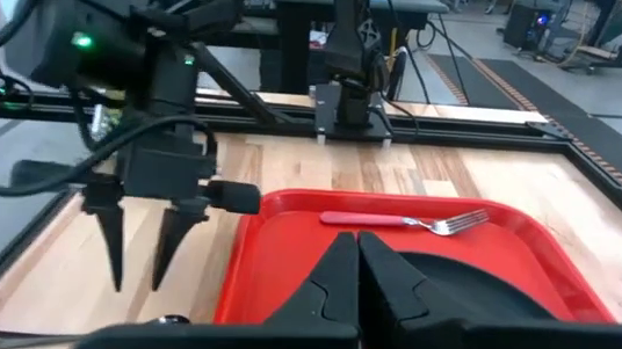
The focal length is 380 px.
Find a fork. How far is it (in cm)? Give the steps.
Position in the image: (445, 227)
Opposite edges: (332, 224), (485, 222)
Apparent size = sqrt((485 - 332)^2 + (224 - 222)^2) = 153 px
Physical size: about 19.0 cm
Depth = focal length * physical size / apparent size = 380 * 19.0 / 153 = 47.2 cm
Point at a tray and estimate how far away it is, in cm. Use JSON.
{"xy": [510, 247], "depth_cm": 43.3}
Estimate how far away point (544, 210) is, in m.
0.498
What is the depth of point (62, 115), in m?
0.599
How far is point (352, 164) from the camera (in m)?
0.563
